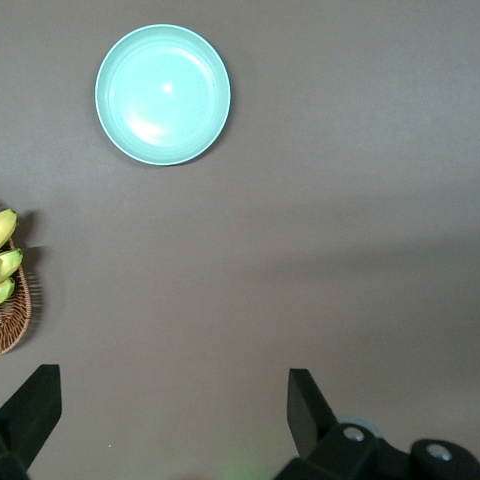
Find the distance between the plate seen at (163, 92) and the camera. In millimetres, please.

583 mm, roughly.

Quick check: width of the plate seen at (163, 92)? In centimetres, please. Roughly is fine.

Around 20 cm across.

